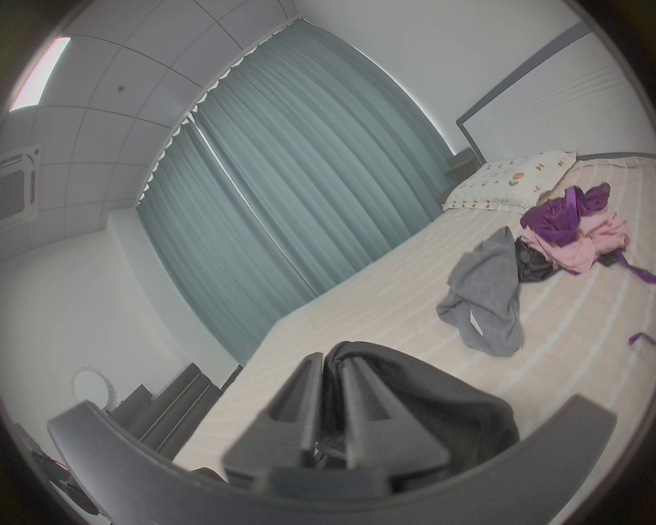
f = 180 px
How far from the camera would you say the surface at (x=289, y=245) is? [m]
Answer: 1.553 m
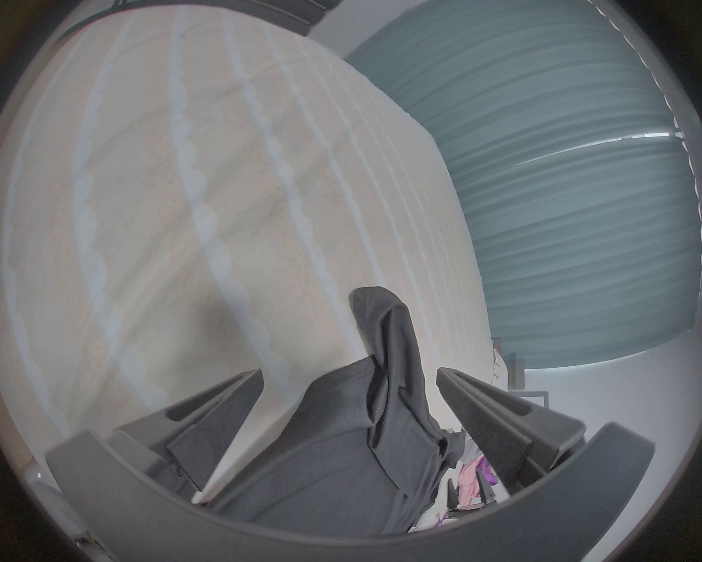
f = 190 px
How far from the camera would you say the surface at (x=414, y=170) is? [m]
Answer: 0.424 m
